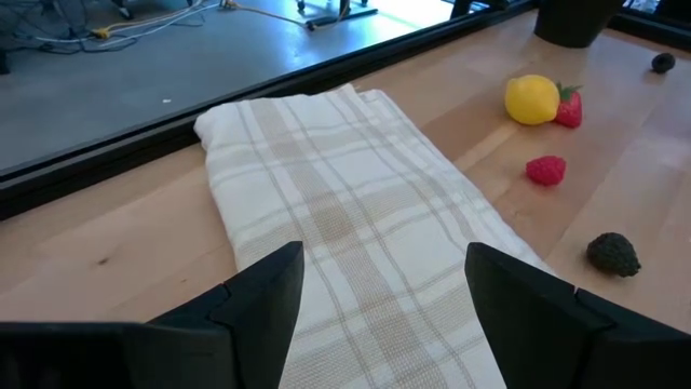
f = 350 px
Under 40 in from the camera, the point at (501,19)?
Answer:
Yes
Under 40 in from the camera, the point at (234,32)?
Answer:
No
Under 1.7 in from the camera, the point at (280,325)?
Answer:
No
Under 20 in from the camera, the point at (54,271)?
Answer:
Yes
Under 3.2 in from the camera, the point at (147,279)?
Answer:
No
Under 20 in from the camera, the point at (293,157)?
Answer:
Yes
